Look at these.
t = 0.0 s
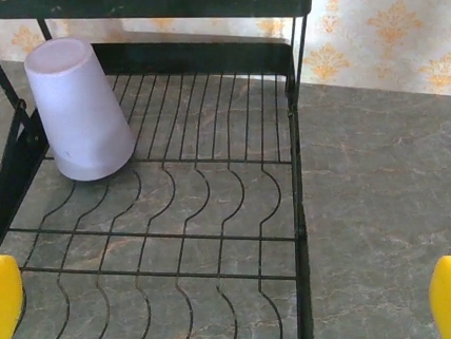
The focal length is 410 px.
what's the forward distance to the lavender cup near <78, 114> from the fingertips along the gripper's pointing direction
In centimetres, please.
28.0 centimeters
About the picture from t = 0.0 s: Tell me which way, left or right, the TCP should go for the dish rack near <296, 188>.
right
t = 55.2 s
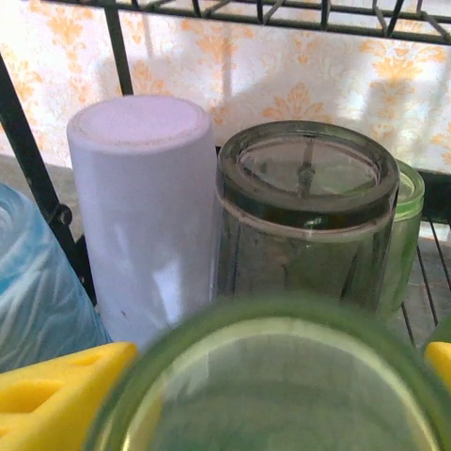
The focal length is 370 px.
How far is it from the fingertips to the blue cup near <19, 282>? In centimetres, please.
6.2 centimeters
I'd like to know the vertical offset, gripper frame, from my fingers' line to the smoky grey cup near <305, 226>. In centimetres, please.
2.7 centimeters up
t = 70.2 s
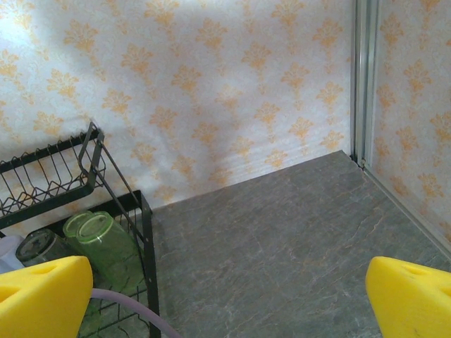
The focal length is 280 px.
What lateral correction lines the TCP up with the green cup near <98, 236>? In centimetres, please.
20.5 centimeters left
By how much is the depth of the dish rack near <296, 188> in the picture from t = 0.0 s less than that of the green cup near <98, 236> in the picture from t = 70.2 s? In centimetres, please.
7.4 centimeters
